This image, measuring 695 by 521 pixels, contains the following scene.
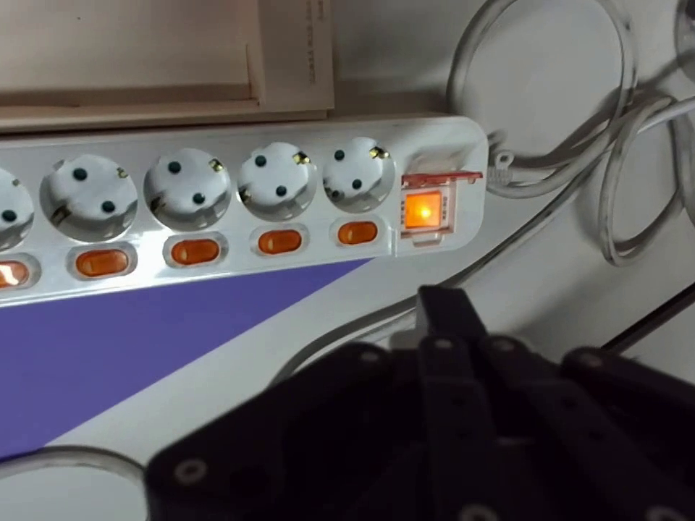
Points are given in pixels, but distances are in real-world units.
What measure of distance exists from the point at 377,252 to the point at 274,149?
0.258 feet

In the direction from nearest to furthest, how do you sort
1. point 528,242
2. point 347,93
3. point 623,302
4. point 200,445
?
point 200,445 → point 347,93 → point 528,242 → point 623,302

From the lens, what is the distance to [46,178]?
0.768 feet

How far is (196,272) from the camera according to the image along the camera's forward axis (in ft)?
0.863

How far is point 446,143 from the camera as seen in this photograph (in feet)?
0.920

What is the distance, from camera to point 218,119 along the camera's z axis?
0.252 m

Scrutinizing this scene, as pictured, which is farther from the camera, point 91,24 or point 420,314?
point 91,24

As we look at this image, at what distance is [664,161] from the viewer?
385 mm

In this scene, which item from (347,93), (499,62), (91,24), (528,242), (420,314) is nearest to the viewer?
(420,314)

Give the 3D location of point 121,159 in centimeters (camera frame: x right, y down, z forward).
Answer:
(-10.2, -4.5, 23.9)

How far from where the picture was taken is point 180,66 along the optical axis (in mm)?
261

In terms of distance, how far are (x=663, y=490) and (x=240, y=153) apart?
0.708 feet

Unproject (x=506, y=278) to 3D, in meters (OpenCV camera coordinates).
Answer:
(0.112, 0.013, 0.375)

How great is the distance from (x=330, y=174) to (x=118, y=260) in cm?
11.4

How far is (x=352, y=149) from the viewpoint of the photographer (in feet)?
0.927

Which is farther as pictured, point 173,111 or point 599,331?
point 599,331

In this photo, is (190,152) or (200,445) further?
(190,152)

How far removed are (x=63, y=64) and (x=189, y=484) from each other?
0.231 m

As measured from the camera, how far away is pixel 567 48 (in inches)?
13.02

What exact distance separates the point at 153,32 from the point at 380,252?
0.515 ft

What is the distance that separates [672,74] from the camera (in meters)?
0.363

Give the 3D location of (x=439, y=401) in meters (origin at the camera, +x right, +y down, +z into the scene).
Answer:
(0.017, 0.026, 0.097)

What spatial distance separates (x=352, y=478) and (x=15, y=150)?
0.200m
